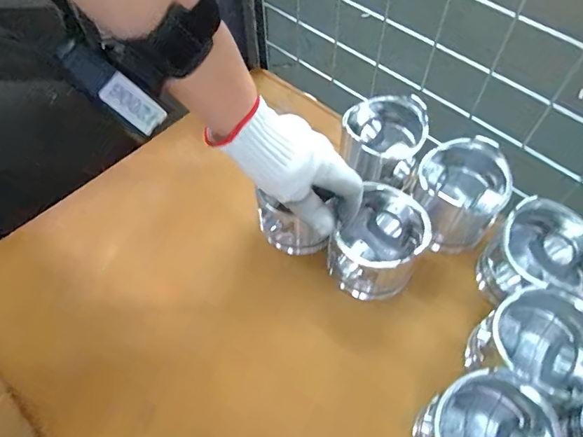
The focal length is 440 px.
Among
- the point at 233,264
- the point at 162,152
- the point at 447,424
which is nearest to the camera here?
the point at 447,424

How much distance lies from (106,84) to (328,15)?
1.009 ft

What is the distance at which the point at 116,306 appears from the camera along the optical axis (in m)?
0.44

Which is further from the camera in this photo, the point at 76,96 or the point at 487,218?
the point at 76,96

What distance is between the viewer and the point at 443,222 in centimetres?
44.3

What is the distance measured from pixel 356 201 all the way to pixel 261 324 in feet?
0.51

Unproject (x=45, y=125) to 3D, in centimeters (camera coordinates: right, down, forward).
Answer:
(-59.6, -22.7, 106.1)

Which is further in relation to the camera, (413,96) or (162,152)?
(162,152)

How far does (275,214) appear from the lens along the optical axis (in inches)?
16.99

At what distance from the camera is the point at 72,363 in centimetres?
40.7

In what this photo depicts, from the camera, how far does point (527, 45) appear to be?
14.33 inches

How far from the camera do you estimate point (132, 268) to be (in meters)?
0.47

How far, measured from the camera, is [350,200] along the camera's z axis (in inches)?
15.50

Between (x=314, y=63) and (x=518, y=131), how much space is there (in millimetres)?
261

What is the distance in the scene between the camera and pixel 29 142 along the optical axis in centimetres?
102.9

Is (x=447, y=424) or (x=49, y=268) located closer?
(x=447, y=424)

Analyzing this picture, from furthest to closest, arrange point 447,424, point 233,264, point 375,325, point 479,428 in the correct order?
point 233,264 → point 375,325 → point 479,428 → point 447,424

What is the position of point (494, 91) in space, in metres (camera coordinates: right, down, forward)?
(0.192, -0.120, 0.414)

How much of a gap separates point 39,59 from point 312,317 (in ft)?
3.21

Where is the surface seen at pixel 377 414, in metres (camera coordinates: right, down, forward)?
(0.076, 0.173, 0.386)

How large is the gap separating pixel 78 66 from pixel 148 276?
25.4 centimetres

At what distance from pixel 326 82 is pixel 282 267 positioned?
0.836 feet

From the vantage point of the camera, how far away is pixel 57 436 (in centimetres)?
37.0
